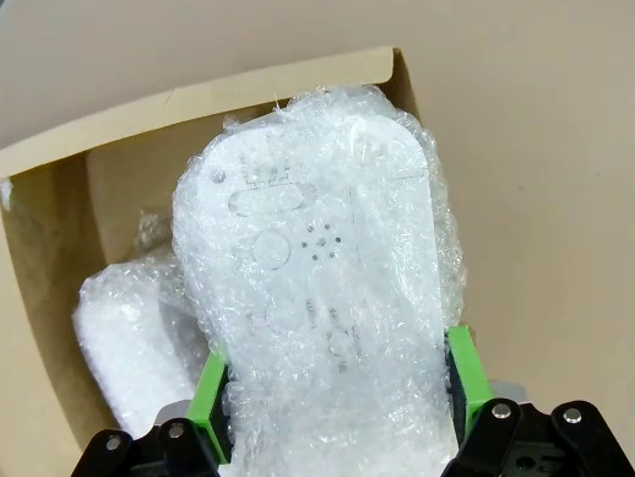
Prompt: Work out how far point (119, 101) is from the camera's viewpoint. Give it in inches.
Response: 9.5 in

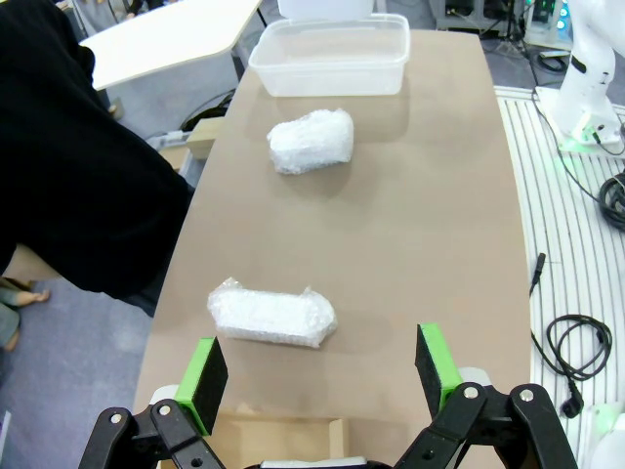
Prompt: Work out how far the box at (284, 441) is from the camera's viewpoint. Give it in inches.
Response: 17.2 in

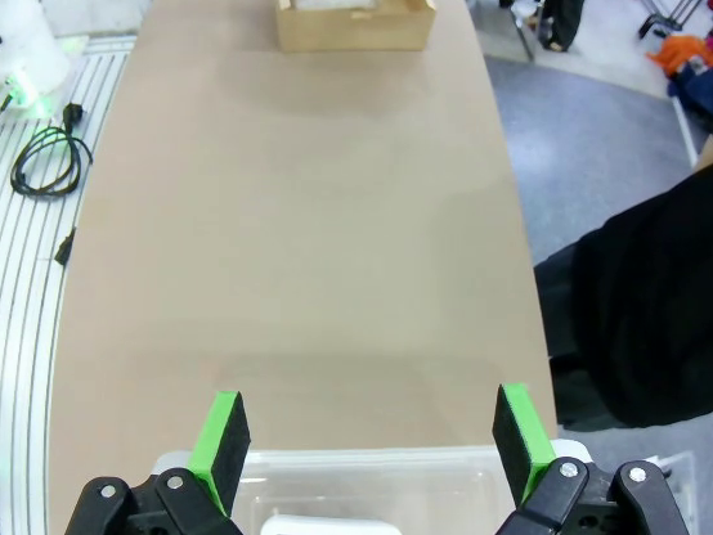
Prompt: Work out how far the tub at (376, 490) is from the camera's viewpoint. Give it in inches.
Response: 18.4 in

